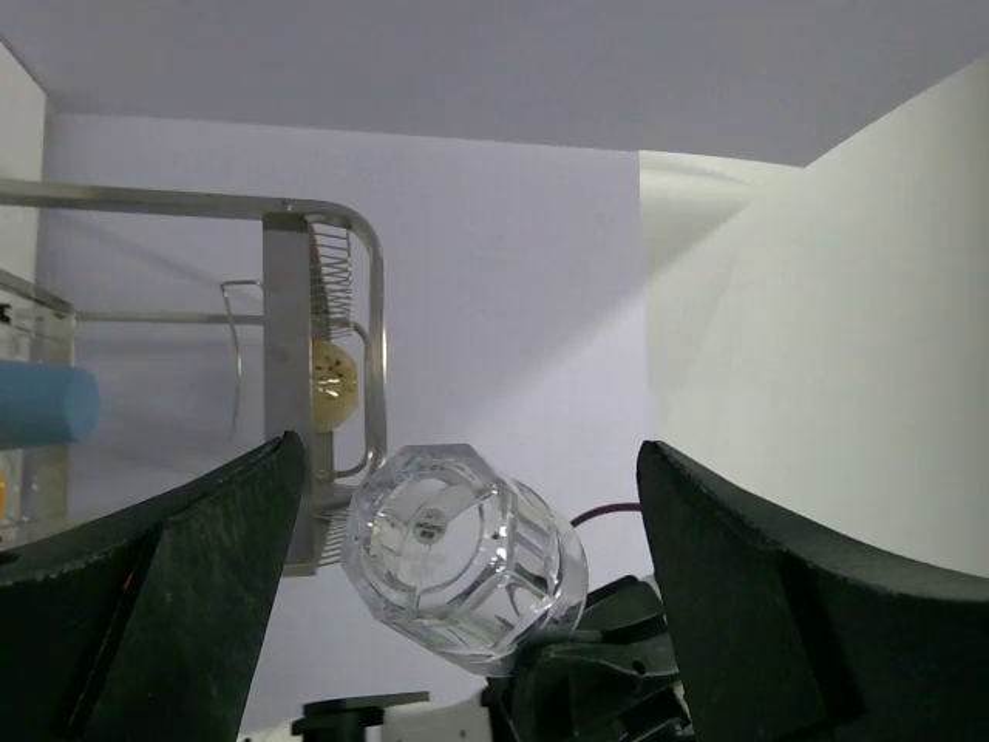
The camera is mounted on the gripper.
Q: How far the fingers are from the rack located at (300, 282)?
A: roughly 29.1 centimetres
